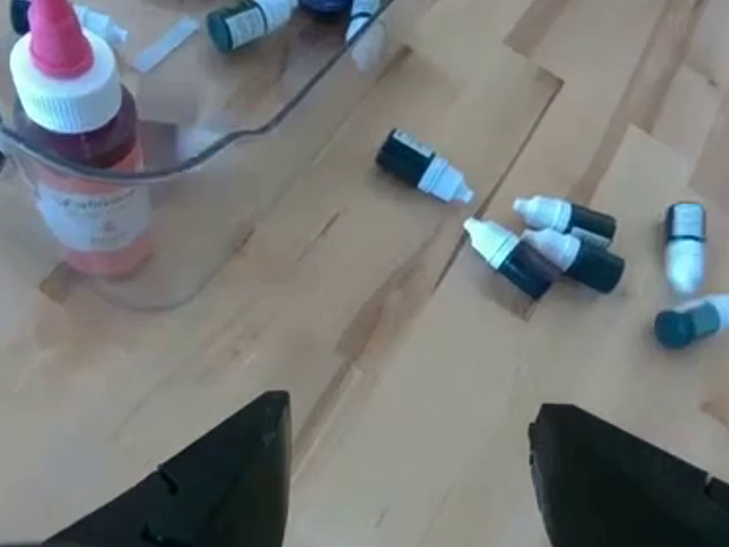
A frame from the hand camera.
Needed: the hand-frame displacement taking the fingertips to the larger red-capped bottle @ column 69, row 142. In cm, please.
9.4cm to the left, then 3.9cm up, then 9.0cm forward
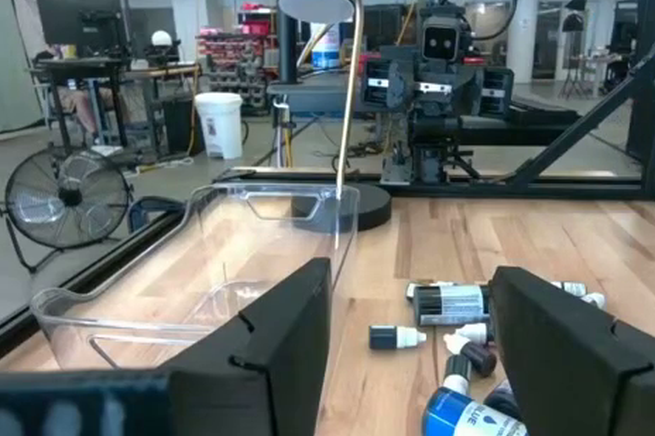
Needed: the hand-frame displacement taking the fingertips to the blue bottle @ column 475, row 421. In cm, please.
4.8cm to the right, then 15.4cm down, then 10.7cm forward
